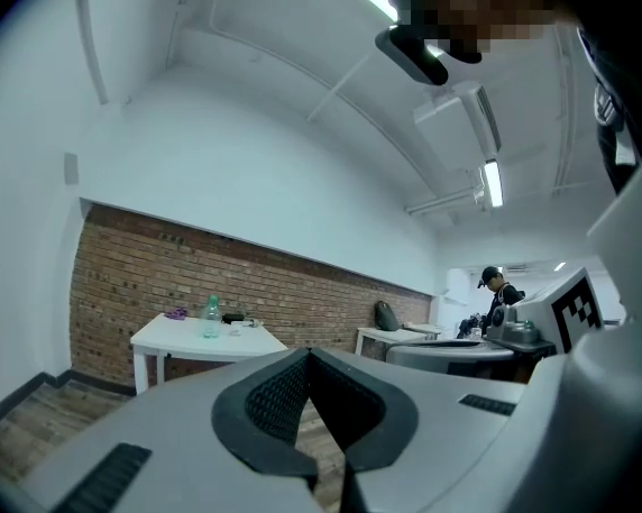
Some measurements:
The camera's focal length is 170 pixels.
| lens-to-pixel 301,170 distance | 5 ft |
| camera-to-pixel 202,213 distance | 3 ft |
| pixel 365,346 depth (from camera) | 7 ft |
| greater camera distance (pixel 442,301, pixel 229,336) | Pixel 442,301 |
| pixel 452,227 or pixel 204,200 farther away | Pixel 452,227 |
